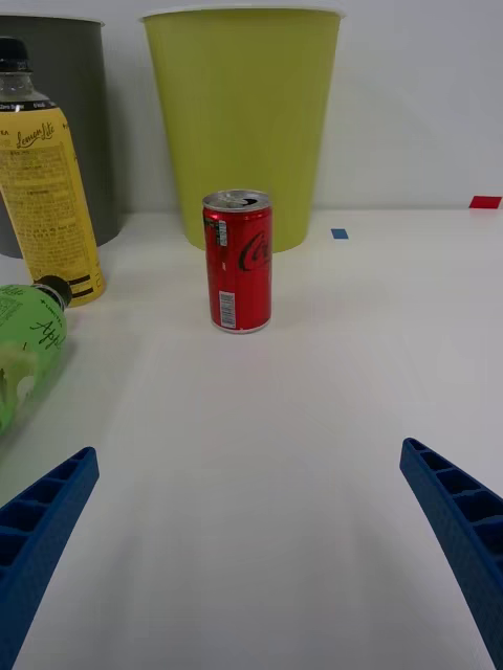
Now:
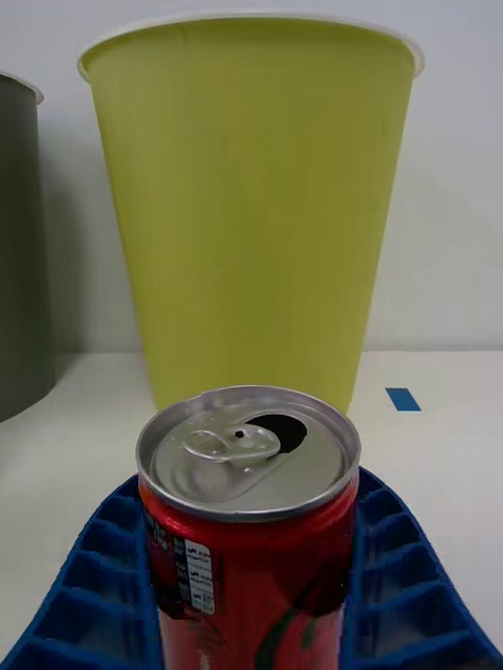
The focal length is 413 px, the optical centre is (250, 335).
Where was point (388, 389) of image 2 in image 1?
[332, 229]
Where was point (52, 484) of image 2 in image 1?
[141, 269]
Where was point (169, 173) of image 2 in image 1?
[200, 90]
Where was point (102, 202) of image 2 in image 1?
[142, 100]
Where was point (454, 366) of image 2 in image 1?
[382, 218]
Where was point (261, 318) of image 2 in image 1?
[250, 175]
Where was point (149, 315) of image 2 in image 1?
[186, 176]
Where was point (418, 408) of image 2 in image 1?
[347, 237]
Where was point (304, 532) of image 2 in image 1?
[258, 222]
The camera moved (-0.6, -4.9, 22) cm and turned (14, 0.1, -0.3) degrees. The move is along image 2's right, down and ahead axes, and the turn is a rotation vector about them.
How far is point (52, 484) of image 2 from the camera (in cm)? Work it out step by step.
Match in image 1: (141, 269)
Lens distortion: small
With the camera's turn undone = (141, 269) rotated by (-14, -0.1, 0.3) degrees = (141, 370)
Shift in y = 370 - 484 = -114 px
Pixels from centre = 370 - 335 = 35 px
Depth = (focal length × move down - pixels from centre × move ahead) / shift = (413 × (-4.9) - 35 × 22) / (-114) = (-2023.7 - 770) / (-114) = -2793.7 / (-114) = 24.5 cm
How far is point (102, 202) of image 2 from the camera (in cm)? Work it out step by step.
Match in image 1: (142, 100)
Lens distortion: small
With the camera's turn undone = (142, 100) rotated by (-14, -0.1, 0.3) degrees = (153, 219)
Shift in x = 153 - 102 = 51 px
Pixels from centre = 153 - 250 = -97 px
Depth = (focal length × move right - pixels from centre × move ahead) / shift = (413 × (-0.6) - (-97) × 22) / 51 = (-247.8 - (-2134)) / 51 = 1886.2 / 51 = 37.0 cm
